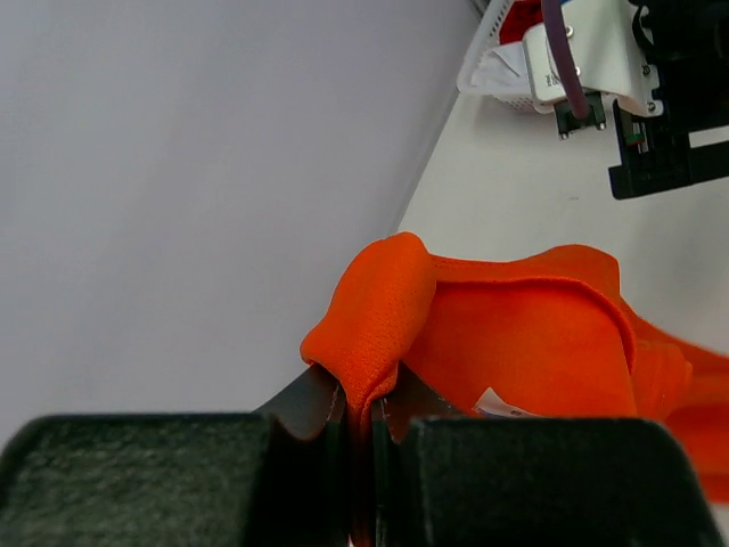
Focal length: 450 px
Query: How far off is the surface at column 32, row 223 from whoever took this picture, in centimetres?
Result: 46.1 cm
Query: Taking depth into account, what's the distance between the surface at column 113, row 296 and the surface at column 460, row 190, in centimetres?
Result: 51.1 cm
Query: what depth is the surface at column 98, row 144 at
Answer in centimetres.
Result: 47.6 cm
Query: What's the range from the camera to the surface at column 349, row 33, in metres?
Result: 0.629 m
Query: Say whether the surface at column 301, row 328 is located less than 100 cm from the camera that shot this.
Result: Yes
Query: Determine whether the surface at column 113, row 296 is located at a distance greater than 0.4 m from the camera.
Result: Yes
